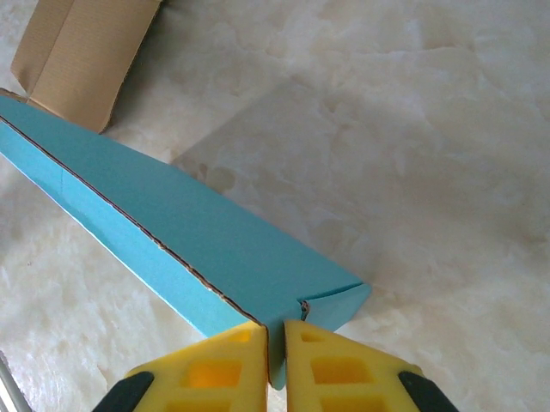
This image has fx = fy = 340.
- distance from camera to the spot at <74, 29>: 38.9 centimeters.
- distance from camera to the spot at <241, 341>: 7.8 centimeters.
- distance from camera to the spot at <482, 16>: 22.2 centimeters.
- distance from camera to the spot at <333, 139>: 24.7 centimeters.
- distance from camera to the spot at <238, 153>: 27.7 centimeters.
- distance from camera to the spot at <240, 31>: 30.0 centimeters.
